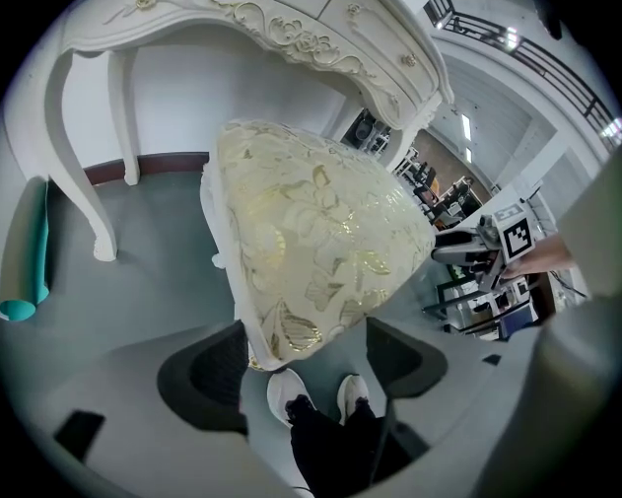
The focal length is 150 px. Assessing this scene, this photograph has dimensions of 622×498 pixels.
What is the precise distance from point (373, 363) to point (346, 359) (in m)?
0.514

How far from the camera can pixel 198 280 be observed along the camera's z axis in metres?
0.384

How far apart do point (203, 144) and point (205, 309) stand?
26.99 inches

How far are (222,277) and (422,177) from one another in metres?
6.517

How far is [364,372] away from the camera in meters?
0.451

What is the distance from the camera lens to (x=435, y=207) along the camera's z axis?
173.8cm

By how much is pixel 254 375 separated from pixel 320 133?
42.40 inches

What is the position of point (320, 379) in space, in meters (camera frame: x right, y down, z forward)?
(0.032, 0.421, 0.392)

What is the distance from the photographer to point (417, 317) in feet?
2.518

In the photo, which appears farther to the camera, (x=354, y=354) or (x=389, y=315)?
(x=389, y=315)

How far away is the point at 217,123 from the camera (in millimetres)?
456

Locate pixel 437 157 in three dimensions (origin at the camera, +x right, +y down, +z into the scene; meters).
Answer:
(4.451, -3.238, 3.843)

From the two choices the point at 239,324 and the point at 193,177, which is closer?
the point at 239,324

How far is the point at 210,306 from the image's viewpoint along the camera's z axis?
36.7 centimetres

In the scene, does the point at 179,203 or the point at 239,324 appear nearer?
the point at 239,324

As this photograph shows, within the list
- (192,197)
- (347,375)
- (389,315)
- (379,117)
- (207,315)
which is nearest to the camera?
(379,117)

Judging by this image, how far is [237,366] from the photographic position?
61mm

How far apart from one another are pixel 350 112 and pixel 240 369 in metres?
0.878

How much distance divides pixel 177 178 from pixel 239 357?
826mm

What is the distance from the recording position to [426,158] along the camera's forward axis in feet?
13.571

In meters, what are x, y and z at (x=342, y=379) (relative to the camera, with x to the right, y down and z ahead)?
(0.109, 0.449, 0.413)

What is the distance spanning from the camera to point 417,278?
0.993m

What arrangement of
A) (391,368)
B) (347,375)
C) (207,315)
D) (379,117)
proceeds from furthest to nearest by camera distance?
(347,375)
(207,315)
(379,117)
(391,368)
